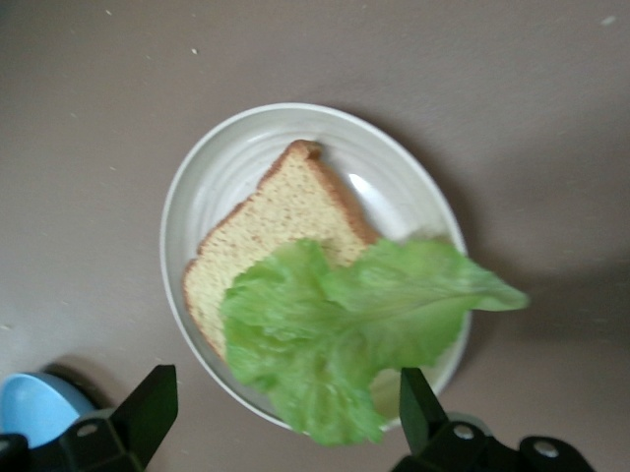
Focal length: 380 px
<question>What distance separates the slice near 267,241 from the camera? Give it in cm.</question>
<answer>22.5 cm</answer>
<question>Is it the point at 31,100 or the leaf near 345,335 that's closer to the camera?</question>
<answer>the leaf near 345,335</answer>
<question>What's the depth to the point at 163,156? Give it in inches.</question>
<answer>11.0 in</answer>
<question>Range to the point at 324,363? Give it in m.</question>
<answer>0.206 m</answer>
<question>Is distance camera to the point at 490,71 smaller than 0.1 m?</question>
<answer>no</answer>
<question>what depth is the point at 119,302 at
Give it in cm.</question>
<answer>33.7 cm</answer>
